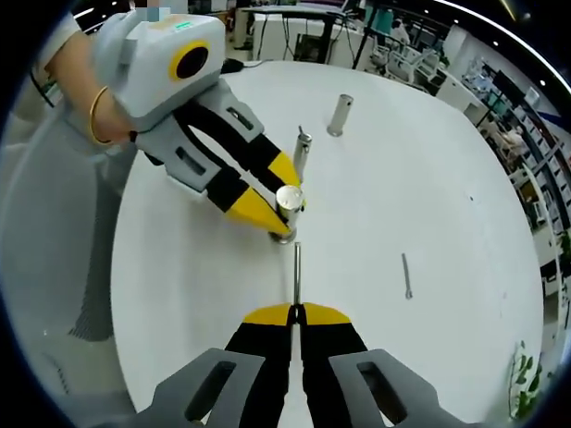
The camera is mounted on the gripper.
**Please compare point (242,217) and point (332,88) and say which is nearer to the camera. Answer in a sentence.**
Between point (332,88) and point (242,217), the nearer to the camera turns out to be point (242,217).

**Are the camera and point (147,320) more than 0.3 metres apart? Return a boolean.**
False

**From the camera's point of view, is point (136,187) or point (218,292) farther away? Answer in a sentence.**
Comparing point (218,292) with point (136,187), the object at greater depth is point (136,187).

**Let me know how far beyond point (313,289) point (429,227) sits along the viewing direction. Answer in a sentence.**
Behind point (313,289), at a greater camera distance, sits point (429,227), by 0.046 metres.

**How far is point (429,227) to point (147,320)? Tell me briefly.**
Straight-line distance, point (429,227) to point (147,320): 0.348 metres.

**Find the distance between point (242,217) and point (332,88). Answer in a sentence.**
A straight line from point (242,217) to point (332,88) would be 0.382 metres long.

